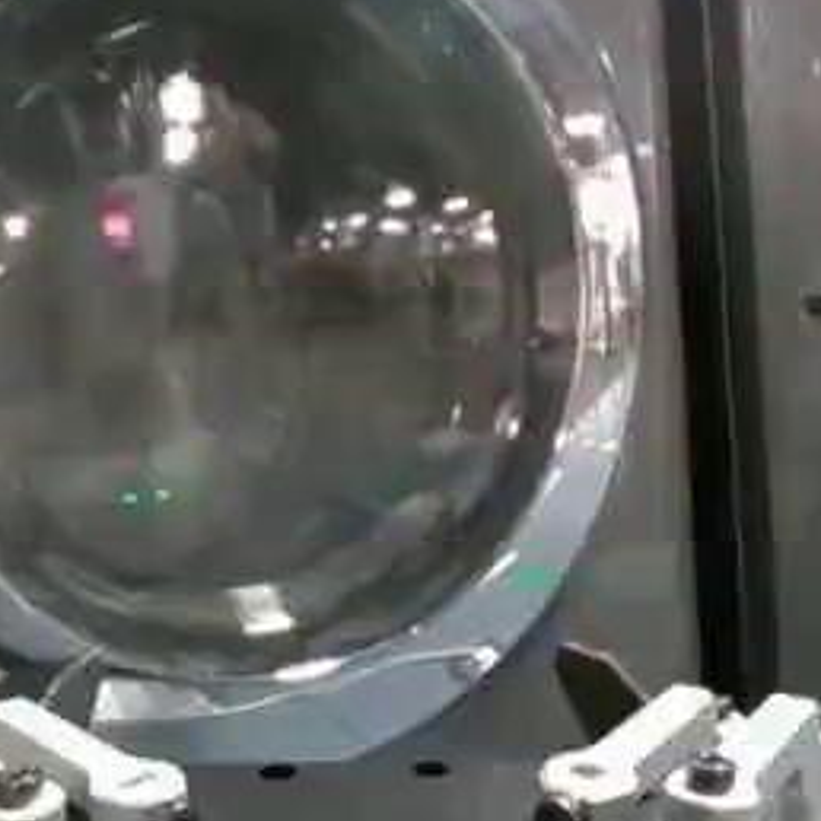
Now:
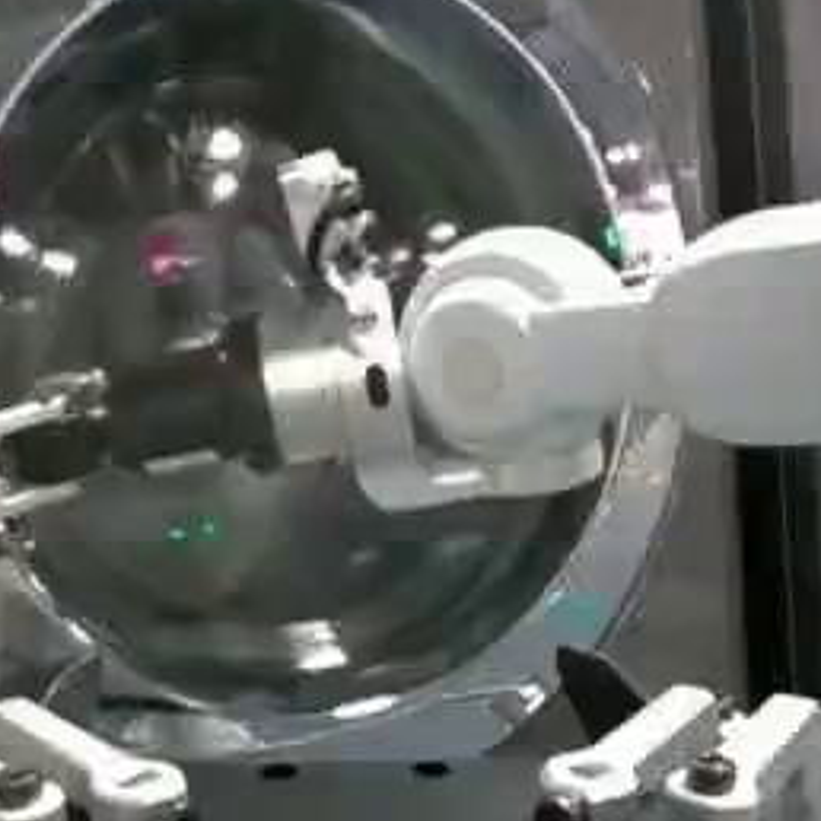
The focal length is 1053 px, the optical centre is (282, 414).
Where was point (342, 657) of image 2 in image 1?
[289, 620]
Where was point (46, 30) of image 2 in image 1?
out of view
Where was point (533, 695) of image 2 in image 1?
[487, 657]
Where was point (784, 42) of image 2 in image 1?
[738, 3]
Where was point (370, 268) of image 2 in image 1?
moved
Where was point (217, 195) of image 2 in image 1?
[171, 152]
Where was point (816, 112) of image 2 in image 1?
[769, 74]
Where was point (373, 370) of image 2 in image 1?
moved
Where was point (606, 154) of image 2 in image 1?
[558, 112]
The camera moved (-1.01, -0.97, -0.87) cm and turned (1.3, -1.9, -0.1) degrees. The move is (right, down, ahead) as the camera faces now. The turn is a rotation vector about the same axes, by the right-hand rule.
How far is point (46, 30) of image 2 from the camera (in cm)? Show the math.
Match in image 1: out of view, so can't triangulate
Estimated depth ≈ 55.0 cm
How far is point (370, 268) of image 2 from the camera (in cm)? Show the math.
Match in image 1: it moved, so can't triangulate
Estimated depth ≈ 42.3 cm
